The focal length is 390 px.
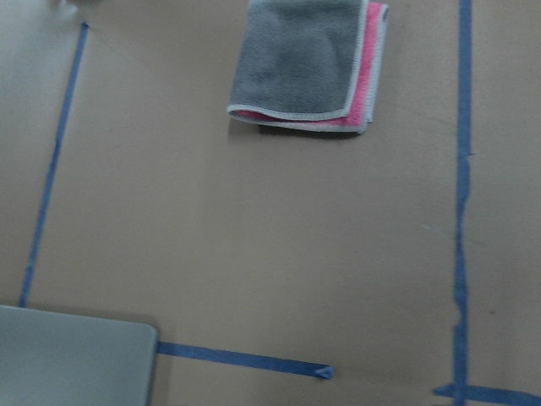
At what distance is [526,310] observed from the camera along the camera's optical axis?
0.283 m

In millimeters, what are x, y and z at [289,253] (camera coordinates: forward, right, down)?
(335, 15, 44)

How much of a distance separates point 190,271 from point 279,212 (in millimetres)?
96

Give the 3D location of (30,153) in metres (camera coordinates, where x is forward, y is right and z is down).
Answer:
(0.430, -0.265, -0.053)

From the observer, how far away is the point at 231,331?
1.085 ft

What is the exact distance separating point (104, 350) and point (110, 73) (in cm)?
28.7

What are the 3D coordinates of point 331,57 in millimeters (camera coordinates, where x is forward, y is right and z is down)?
(347, 53, -129)

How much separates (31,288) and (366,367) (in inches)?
12.86

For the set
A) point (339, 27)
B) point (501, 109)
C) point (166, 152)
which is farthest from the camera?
point (166, 152)

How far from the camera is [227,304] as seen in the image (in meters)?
0.337

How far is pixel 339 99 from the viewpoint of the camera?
1.112 feet

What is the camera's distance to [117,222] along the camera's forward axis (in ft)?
1.255

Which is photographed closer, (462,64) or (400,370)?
(400,370)

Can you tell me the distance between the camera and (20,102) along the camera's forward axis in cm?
45.2

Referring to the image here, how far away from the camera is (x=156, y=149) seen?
0.391 metres

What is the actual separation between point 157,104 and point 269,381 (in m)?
0.286

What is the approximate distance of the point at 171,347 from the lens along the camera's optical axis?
0.339 m

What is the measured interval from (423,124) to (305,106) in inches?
4.02

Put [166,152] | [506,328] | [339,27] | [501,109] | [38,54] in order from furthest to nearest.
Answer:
[38,54] → [166,152] → [339,27] → [501,109] → [506,328]

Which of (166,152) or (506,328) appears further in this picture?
(166,152)

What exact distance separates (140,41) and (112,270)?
0.248 meters

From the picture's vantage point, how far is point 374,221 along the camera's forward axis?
1.062 feet
